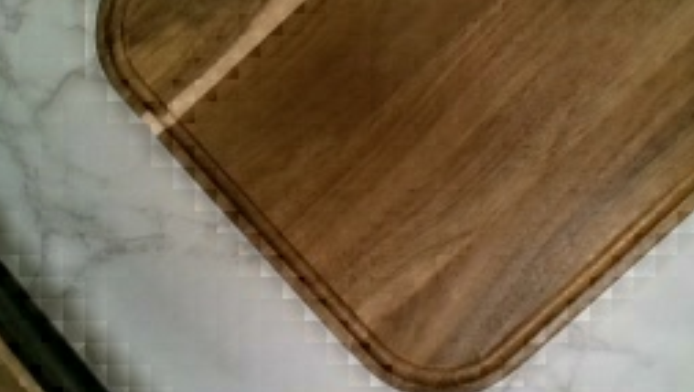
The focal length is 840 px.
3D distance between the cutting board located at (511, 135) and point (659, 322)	13 cm.
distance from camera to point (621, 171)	43 cm.
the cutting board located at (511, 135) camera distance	44 cm.
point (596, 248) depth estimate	43 cm.
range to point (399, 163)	45 cm.
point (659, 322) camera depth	44 cm.
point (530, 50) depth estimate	44 cm.
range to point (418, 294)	44 cm.
